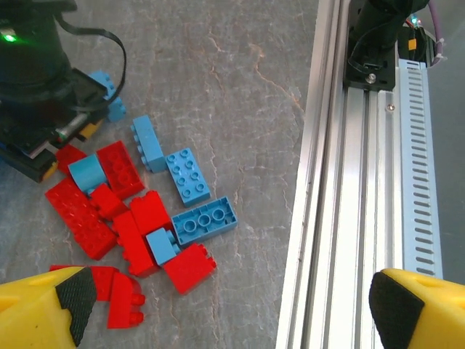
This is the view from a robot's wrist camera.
Question: To put the small light-blue brick @ (207, 221) where the red lego brick @ (118, 167) is, should it go right or left in the photo?
a: left
b: right
Answer: a: left

Question: Is the small red lego @ (126, 299) farther left than the robot hand?
a: No
b: Yes
Answer: b: Yes

Question: Would the gripper's fingertips pass the small red lego @ (126, 299) on a forward move of 6 cm?
a: Yes
b: No
Answer: b: No

